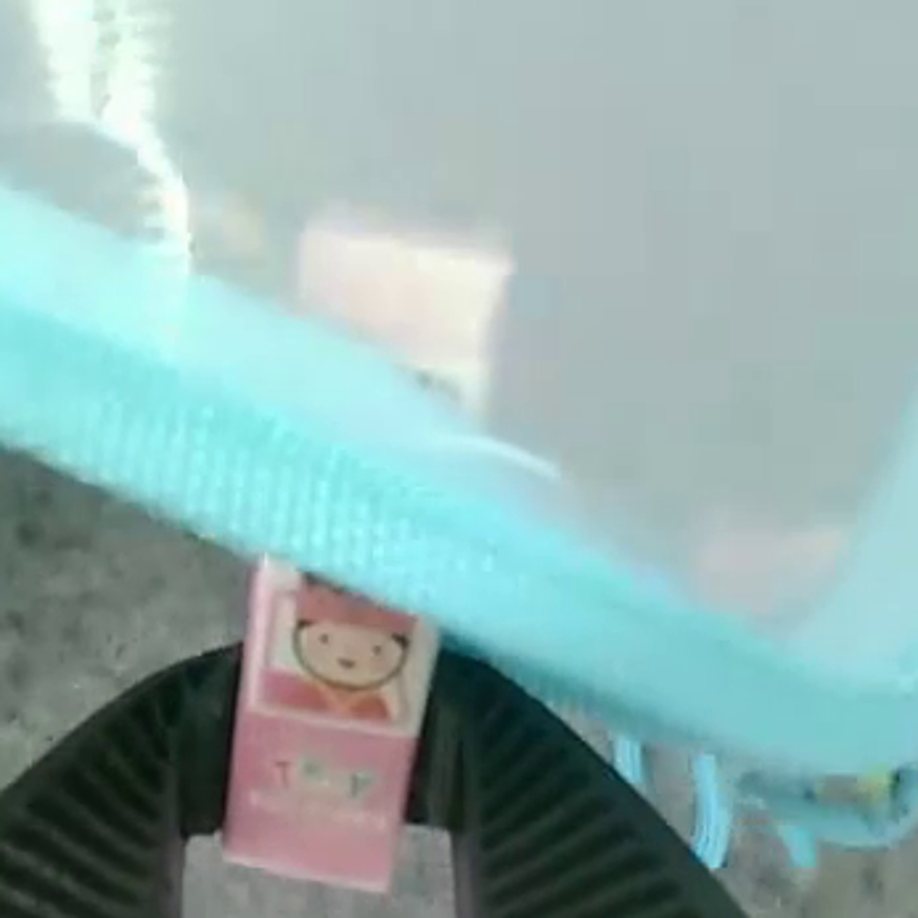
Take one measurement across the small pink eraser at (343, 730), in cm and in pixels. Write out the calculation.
Physical span ≈ 1.8 cm
Edge pixels: (238, 710), (417, 745)
Span in pixels = sqrt((417 - 238)^2 + (745 - 710)^2) = 182 px
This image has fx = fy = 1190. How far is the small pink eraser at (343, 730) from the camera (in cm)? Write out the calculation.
Depth = focal length * physical span / span in pixels = 1190 * 1.8 / 182 = 11.8 cm
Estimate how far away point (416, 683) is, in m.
0.119
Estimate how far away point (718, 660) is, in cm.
11.7
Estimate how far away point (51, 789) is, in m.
0.102
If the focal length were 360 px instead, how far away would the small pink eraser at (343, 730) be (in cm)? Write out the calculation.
Depth = focal length * physical span / span in pixels = 360 * 1.8 / 182 = 3.6 cm
